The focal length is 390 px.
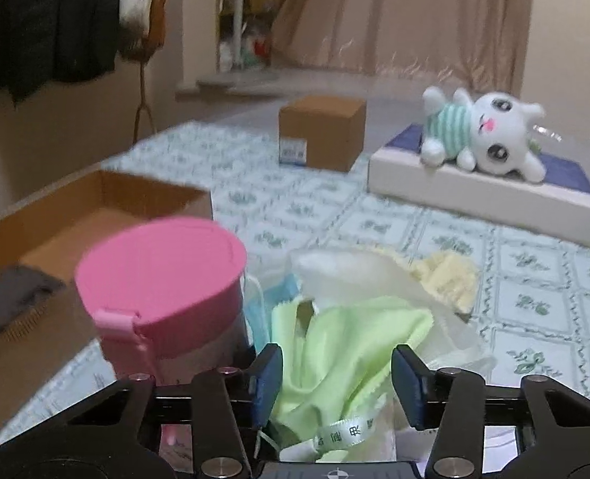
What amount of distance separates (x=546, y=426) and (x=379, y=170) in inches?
20.82

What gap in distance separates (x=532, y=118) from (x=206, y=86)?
4.996ft

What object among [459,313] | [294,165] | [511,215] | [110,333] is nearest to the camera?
[110,333]

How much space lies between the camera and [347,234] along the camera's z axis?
0.478 metres

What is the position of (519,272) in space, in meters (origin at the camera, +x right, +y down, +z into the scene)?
(0.256, 0.036, 0.402)

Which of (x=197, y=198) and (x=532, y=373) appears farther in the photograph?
(x=197, y=198)

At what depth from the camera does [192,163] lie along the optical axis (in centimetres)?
69.4

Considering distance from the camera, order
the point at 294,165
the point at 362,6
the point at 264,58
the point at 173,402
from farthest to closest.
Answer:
1. the point at 264,58
2. the point at 362,6
3. the point at 294,165
4. the point at 173,402

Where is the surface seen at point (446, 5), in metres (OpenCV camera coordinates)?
(0.756, -1.250, 1.716)

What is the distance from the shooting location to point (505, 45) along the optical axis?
1.593 m

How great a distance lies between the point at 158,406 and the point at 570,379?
12.88 inches

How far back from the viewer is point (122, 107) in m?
1.610

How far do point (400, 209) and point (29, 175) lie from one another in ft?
4.818

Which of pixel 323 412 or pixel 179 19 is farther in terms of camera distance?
pixel 179 19

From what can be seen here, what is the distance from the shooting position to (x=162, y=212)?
1.574ft

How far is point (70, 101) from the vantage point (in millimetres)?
1377

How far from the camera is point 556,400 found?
0.225ft

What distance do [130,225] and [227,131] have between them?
435 millimetres

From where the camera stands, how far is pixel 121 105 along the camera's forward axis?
1603 millimetres

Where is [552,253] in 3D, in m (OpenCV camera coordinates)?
(0.327, 0.014, 0.431)

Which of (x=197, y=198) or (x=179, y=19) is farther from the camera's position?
(x=179, y=19)

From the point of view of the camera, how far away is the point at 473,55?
175.2 cm

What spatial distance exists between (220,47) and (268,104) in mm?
1035
